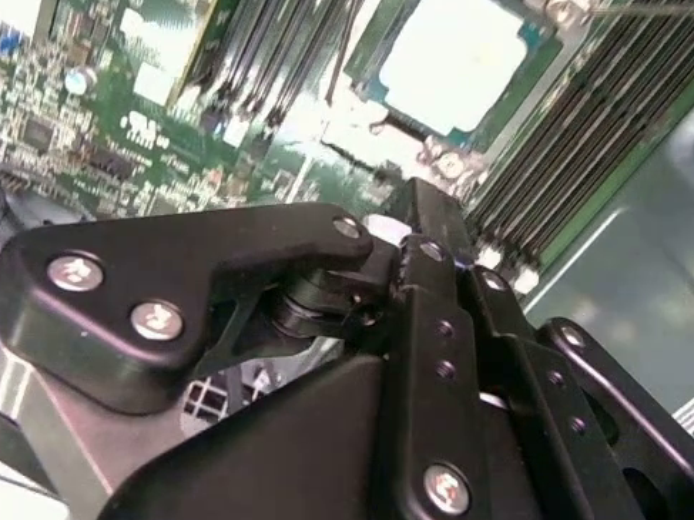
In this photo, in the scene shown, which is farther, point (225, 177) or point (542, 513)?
point (225, 177)

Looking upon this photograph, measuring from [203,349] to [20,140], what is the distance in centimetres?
22.1

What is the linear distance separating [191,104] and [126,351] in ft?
0.53

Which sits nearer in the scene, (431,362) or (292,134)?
(431,362)

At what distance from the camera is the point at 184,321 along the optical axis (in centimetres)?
7.3

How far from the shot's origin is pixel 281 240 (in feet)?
0.33

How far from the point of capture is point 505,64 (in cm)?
20.2

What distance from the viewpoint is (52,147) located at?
0.813 ft

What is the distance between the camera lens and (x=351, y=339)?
0.11 m

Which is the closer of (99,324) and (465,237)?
(99,324)

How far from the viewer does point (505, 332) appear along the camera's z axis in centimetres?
10.7

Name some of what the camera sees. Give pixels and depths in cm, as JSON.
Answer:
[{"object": "cpu", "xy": [453, 46], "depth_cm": 20.0}]

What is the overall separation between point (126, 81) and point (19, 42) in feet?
0.14

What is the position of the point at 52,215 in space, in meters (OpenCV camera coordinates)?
(-0.143, -0.022, 0.282)

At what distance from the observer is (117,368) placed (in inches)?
2.61

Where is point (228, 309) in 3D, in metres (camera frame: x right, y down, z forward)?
(-0.020, 0.009, 0.100)

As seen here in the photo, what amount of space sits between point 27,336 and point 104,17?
187 millimetres

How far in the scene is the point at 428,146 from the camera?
22.5cm
